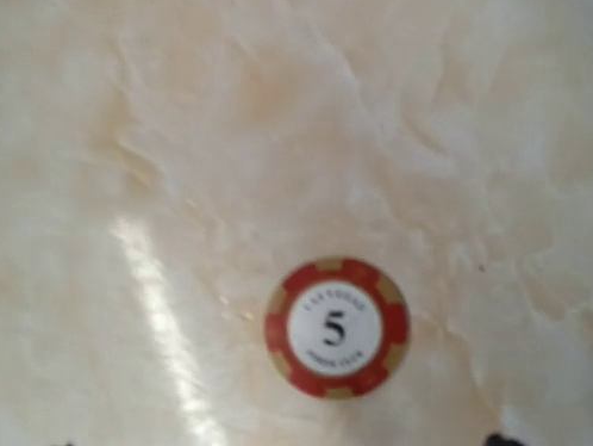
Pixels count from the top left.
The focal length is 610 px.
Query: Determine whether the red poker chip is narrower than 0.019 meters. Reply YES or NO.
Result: NO
